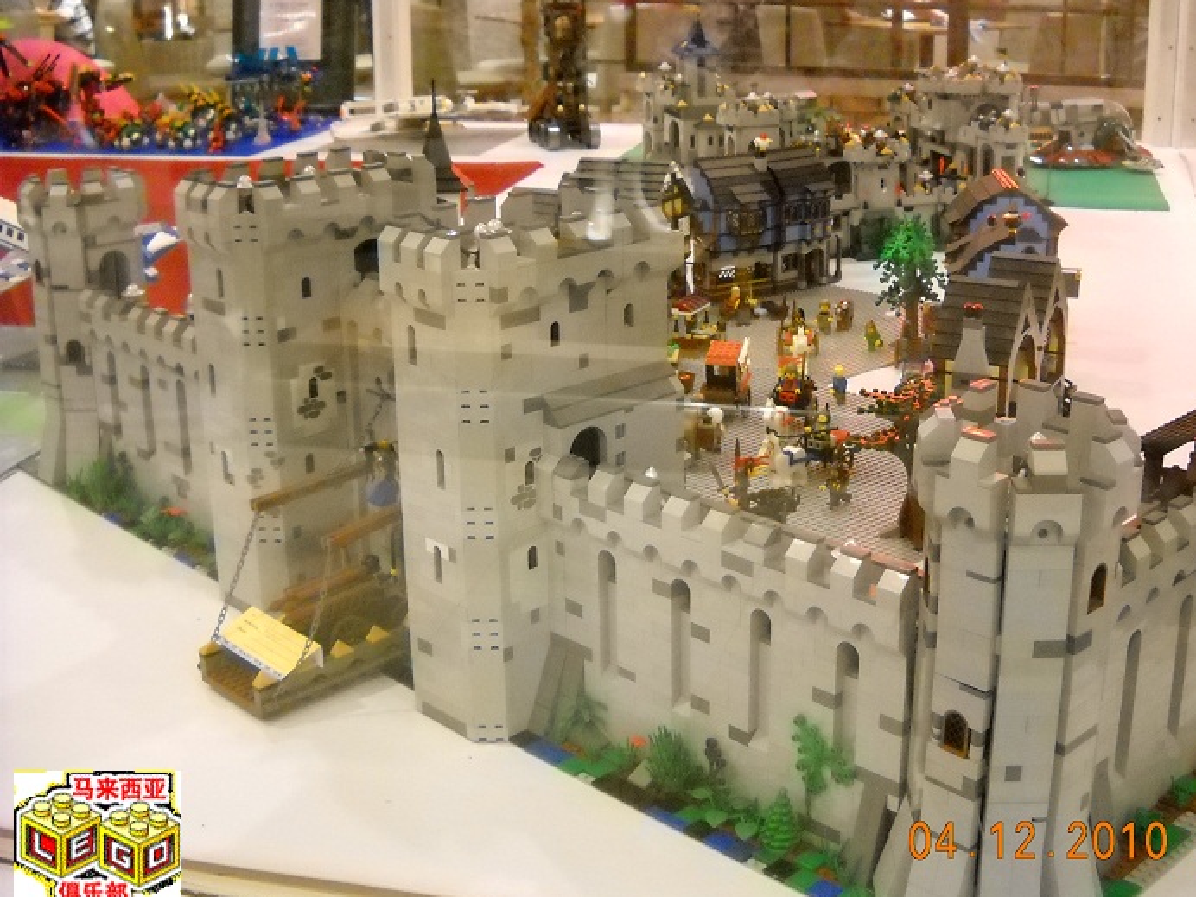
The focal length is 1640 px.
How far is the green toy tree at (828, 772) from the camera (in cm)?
93.6
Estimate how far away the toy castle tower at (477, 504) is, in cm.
110.9
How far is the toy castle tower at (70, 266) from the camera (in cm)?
155.8
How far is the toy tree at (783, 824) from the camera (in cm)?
94.7
